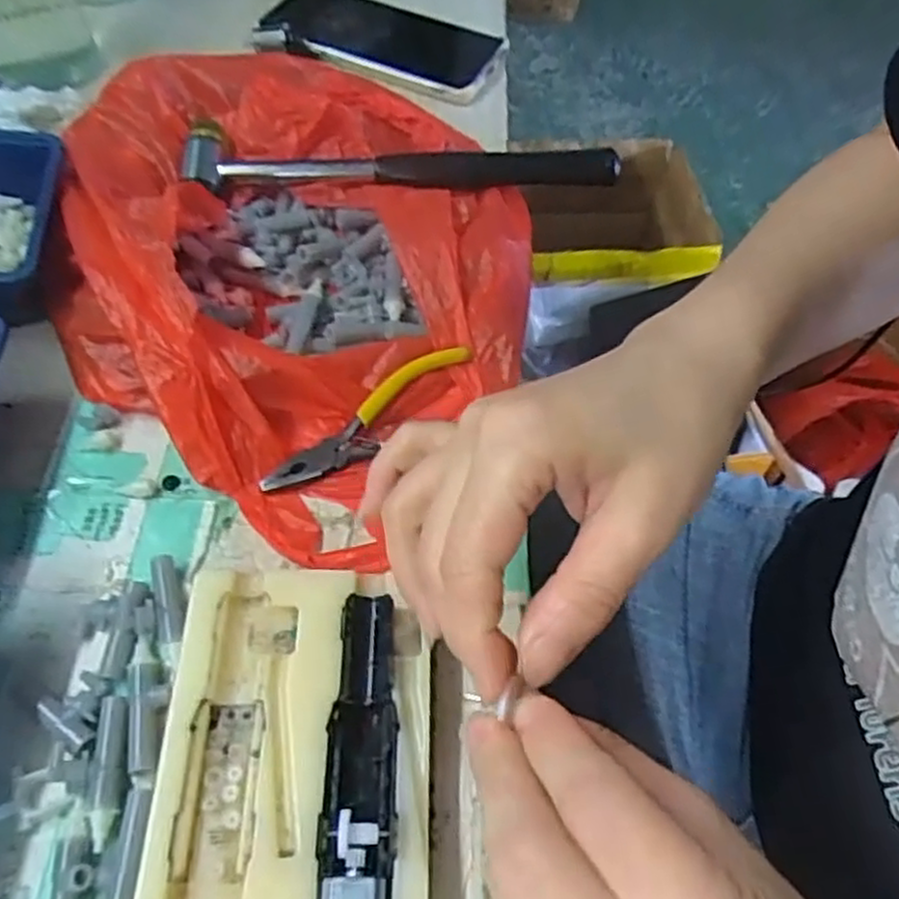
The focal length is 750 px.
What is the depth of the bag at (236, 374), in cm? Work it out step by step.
Edge pixels: (297, 57), (297, 565)
Real size ~ 25.8 cm
Size in the image = 565 - 57 = 508 px
Depth = focal length * real size / size in the image = 750 * 25.8 / 508 = 38.1 cm
